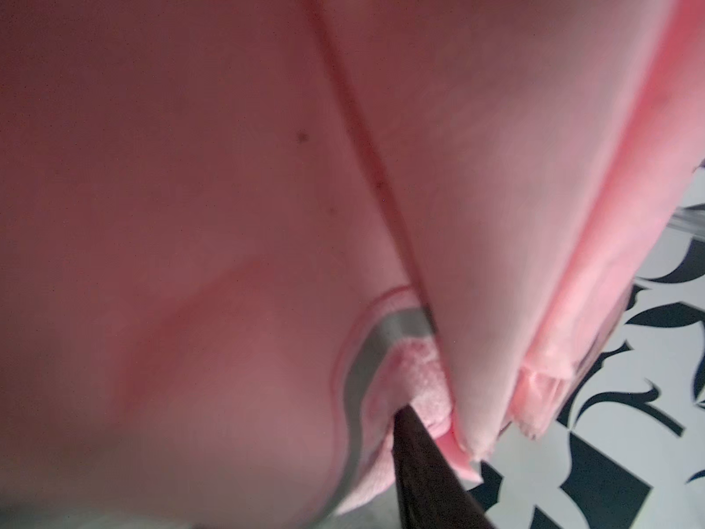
The point at (667, 382) has a depth from the camera of 60.9 centimeters.
The depth of the point at (638, 286) is 66.3 centimeters.
The point at (628, 374) has a depth from the camera of 63.9 centimeters.
The depth of the point at (660, 427) is 60.1 centimeters.
By my estimate, the point at (635, 338) is 64.7 centimeters from the camera.
Of the point at (273, 427) and the point at (692, 396), the camera is farther from the point at (692, 396).
